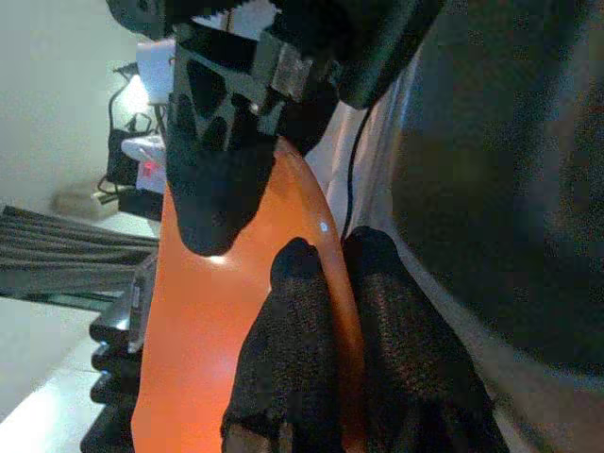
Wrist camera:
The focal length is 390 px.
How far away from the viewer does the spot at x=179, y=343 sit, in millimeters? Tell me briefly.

223 mm.

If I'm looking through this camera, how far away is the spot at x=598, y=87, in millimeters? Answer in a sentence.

Its depth is about 343 mm.

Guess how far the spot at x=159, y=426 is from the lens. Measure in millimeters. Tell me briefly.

216 mm from the camera.

